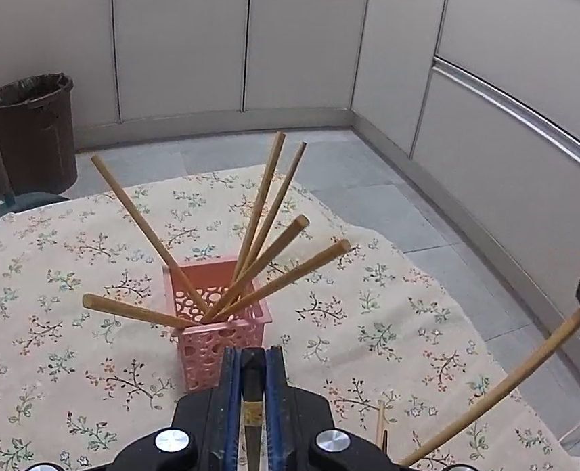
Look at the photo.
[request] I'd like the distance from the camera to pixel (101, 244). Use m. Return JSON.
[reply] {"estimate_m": 0.489}
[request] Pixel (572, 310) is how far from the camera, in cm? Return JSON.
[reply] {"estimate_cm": 71.8}
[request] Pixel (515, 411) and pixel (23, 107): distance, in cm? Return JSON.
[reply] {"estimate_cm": 110.0}
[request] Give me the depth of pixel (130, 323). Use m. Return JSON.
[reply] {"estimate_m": 0.405}
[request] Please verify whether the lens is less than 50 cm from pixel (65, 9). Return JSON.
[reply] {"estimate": false}
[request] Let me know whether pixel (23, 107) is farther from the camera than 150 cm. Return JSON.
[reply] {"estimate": false}
